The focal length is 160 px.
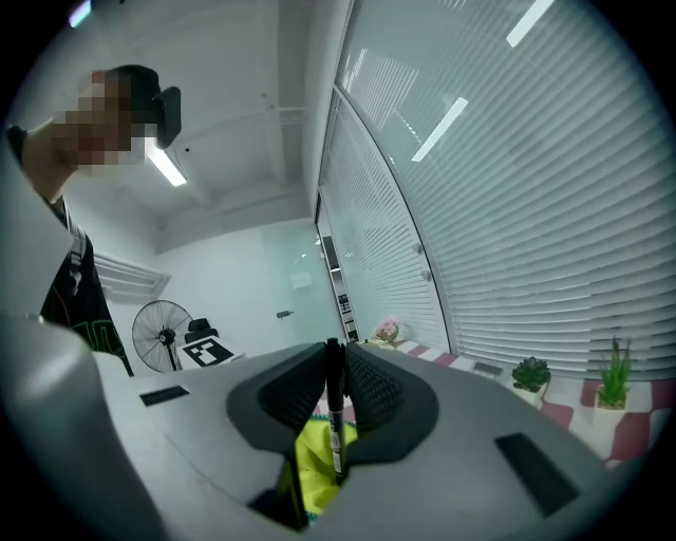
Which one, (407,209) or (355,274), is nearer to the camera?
(407,209)

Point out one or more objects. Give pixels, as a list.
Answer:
- pen (336, 407)

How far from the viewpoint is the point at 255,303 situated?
2.119m

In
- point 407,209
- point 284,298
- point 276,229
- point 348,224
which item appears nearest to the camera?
point 407,209

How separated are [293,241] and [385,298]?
1.988 meters

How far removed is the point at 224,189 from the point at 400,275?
3.388 m

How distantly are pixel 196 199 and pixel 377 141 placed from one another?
125.55 inches

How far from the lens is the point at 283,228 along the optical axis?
2.515 m

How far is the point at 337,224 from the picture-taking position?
1.440 metres

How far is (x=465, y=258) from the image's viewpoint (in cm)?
37.2

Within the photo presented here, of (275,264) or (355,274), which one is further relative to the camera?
(275,264)

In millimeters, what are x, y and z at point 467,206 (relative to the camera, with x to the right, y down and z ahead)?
(333, -157, 330)

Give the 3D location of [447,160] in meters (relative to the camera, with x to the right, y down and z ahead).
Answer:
(0.299, -0.295, 0.337)

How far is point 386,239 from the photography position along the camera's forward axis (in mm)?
731

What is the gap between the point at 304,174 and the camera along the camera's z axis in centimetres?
253.3

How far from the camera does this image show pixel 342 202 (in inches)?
46.68

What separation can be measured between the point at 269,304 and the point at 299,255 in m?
0.868

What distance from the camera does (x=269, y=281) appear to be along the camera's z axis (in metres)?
2.237
